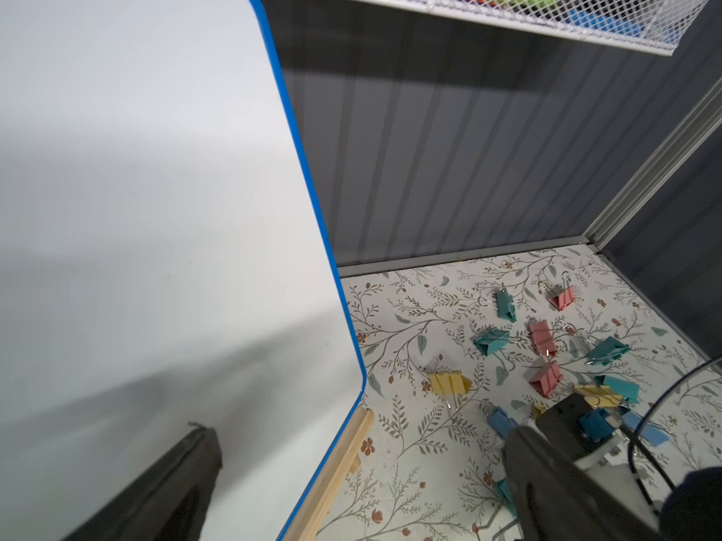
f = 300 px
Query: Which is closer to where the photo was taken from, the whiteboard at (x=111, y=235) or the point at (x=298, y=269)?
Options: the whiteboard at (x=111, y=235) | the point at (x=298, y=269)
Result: the whiteboard at (x=111, y=235)
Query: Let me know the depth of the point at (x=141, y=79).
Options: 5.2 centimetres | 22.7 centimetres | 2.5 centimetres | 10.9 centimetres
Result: 10.9 centimetres
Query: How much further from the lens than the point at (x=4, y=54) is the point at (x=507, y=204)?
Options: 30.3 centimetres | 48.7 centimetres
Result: 48.7 centimetres
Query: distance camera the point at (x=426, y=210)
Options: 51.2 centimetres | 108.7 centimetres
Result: 51.2 centimetres
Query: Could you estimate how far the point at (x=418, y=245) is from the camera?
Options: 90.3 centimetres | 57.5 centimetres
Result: 57.5 centimetres
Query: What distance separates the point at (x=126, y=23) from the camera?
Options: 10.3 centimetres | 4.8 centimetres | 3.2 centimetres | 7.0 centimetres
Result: 10.3 centimetres
